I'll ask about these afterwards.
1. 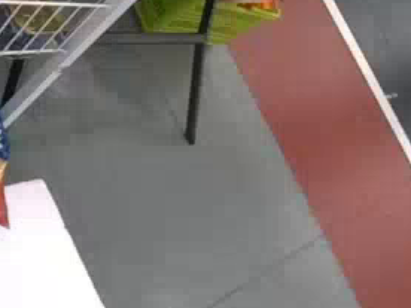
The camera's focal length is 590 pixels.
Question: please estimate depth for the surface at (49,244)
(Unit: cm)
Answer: Roughly 72 centimeters from the viewpoint.

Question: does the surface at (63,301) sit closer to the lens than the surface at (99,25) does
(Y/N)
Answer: N

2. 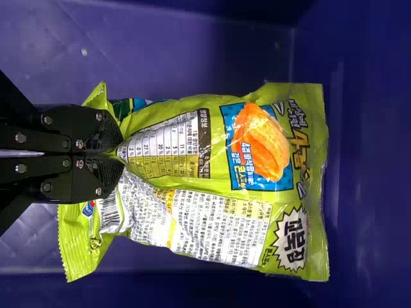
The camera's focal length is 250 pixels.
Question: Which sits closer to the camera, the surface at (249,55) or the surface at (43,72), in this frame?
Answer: The surface at (43,72) is in front.

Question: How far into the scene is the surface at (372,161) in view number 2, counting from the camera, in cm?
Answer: 19 centimeters from the camera.

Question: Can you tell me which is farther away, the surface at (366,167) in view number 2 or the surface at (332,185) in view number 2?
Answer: The surface at (332,185) in view number 2 is the more distant one.

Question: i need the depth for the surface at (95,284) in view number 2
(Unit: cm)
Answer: That's 22 centimeters.

